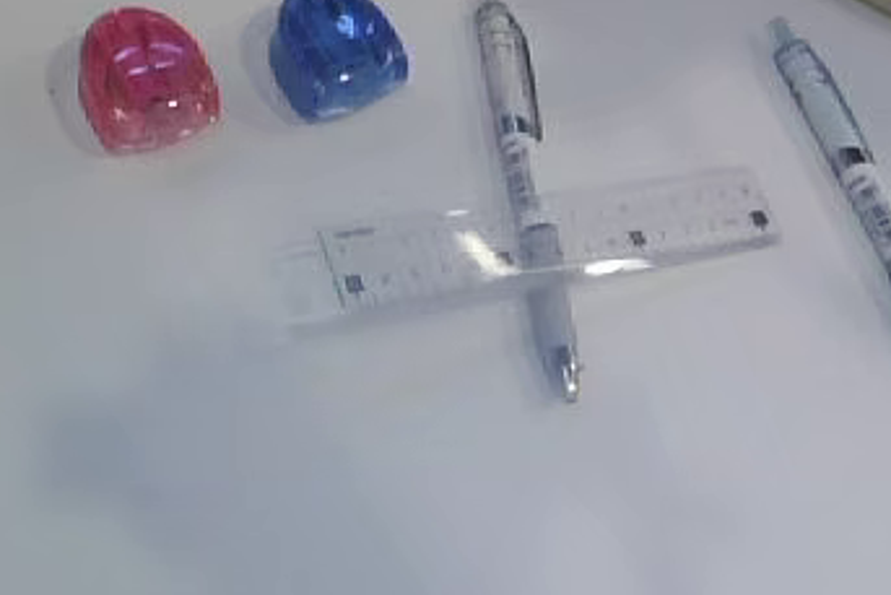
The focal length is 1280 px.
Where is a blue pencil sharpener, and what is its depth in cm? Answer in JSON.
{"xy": [338, 50], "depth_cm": 38.8}
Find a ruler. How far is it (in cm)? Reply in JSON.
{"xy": [453, 255], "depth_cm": 37.3}
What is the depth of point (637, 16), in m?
0.439
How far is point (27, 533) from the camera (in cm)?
33.1
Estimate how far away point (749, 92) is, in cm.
43.7
